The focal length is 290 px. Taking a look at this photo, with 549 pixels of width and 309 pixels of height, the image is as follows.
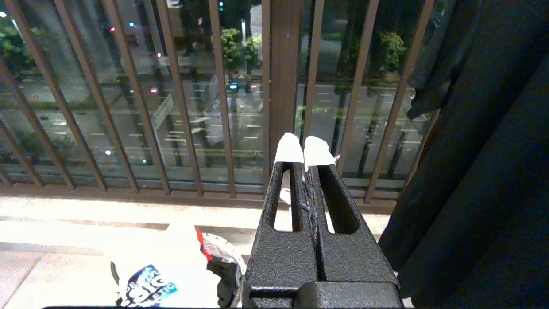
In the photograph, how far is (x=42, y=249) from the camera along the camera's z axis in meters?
1.277

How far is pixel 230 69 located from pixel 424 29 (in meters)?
0.519

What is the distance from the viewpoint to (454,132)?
0.425 metres

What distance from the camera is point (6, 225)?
1225 mm

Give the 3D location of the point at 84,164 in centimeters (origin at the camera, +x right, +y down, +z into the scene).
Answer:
(-72.5, 3.9, 109.0)

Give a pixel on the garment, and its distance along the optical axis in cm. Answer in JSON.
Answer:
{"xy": [147, 274], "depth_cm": 79.8}

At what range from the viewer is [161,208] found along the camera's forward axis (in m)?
1.127

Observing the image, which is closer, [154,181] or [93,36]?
[93,36]

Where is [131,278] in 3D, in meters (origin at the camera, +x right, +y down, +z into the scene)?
(-0.396, 0.341, 0.788)

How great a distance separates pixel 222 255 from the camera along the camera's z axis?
92.1 centimetres

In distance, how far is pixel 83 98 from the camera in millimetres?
894

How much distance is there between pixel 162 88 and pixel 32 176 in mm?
712

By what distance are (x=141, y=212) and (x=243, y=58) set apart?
0.726 metres

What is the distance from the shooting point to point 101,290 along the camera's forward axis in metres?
1.162

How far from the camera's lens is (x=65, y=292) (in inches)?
45.60

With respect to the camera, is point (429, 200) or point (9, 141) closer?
point (429, 200)

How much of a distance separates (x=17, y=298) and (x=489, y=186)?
1.612 metres

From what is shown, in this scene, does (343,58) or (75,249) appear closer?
(343,58)
